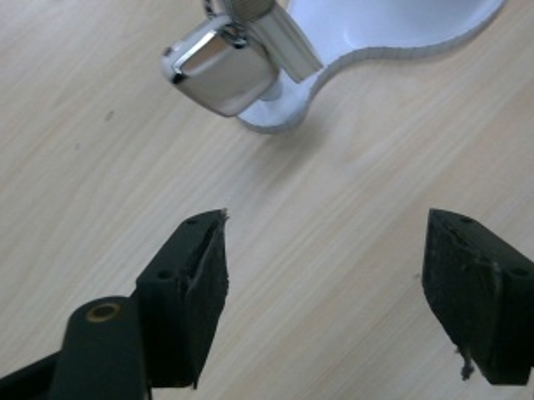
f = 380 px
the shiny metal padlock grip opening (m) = 0.043
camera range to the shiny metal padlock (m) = 0.176
